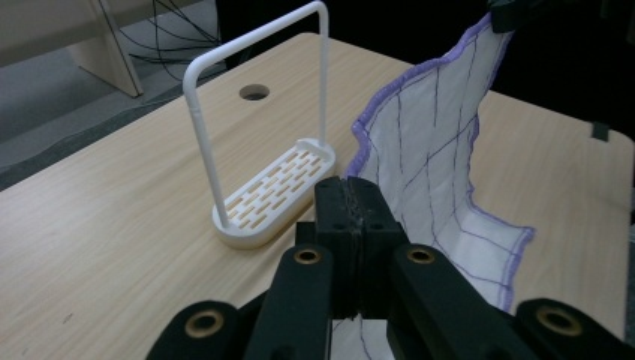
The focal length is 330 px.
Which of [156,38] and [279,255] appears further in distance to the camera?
[156,38]

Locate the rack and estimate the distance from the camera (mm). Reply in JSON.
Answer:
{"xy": [265, 158], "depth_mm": 419}

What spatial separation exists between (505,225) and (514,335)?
0.35 meters

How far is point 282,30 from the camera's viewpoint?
4.683 feet

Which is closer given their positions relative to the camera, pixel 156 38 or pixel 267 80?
pixel 267 80

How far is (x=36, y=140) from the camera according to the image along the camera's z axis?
1.33 metres

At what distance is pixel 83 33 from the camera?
129.3 centimetres

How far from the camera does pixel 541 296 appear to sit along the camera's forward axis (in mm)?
300

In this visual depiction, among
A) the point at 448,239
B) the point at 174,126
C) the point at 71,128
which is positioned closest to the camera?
the point at 448,239

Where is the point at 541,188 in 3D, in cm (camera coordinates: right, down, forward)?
(27.4, 1.0, 39.6)

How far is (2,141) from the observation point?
131.9 cm

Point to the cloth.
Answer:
[441, 158]

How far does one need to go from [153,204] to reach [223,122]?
6.32 inches

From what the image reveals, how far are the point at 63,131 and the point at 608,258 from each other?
1.76m

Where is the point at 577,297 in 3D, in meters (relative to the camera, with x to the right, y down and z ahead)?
(0.242, 0.109, 0.301)

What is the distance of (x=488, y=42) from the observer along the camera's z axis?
22.4 centimetres

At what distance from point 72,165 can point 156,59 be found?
5.544 ft

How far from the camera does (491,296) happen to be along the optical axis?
298 millimetres

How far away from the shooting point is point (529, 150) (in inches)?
17.44
